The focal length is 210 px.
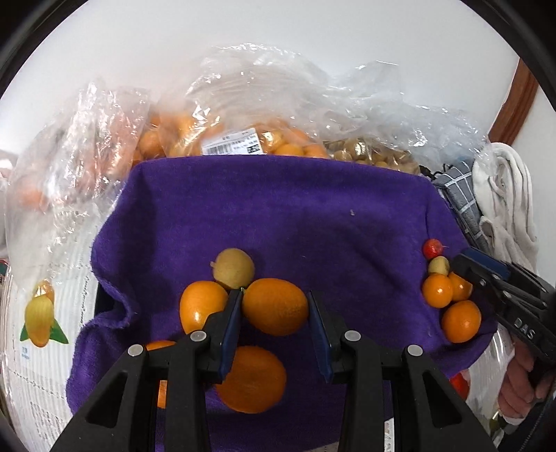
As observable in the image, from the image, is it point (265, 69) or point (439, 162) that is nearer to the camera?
point (265, 69)

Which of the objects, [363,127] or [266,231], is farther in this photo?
[363,127]

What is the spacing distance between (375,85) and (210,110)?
19.0 centimetres

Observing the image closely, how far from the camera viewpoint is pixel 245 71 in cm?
16.8

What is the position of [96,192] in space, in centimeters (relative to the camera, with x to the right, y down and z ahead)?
(-16.5, -4.5, 14.2)

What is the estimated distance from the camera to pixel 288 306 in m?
0.106

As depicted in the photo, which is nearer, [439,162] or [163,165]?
[163,165]

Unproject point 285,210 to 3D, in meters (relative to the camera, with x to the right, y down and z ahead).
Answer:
(0.009, -0.027, 0.186)

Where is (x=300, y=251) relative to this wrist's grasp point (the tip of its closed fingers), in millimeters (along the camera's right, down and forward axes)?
(20, -27, 35)

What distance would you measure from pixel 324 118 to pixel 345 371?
0.778ft

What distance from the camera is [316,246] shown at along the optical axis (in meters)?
0.170

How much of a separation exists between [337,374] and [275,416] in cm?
7.3

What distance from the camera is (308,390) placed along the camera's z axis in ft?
0.362

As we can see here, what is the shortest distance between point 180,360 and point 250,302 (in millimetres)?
53

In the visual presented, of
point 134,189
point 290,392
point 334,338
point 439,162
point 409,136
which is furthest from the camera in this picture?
point 439,162

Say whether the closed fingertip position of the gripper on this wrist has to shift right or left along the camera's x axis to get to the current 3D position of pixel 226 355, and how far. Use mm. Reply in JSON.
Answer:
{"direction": "left", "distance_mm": 18}

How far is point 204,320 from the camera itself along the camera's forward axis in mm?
102

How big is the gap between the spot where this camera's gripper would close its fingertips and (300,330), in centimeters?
3.0

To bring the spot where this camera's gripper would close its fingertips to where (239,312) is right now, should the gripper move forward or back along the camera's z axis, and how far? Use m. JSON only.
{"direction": "back", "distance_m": 0.025}

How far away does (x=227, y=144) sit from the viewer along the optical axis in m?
0.190

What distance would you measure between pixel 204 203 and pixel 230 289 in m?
0.084

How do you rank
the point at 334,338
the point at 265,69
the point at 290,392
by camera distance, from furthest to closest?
the point at 265,69, the point at 290,392, the point at 334,338

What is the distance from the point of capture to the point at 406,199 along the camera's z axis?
8.34 inches

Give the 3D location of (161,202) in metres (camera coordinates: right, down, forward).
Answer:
(-0.094, -0.032, 0.158)

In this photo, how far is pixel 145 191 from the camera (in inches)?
5.80

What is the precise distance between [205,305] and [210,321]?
0.019 metres

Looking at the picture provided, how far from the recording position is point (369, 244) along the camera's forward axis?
0.588 ft
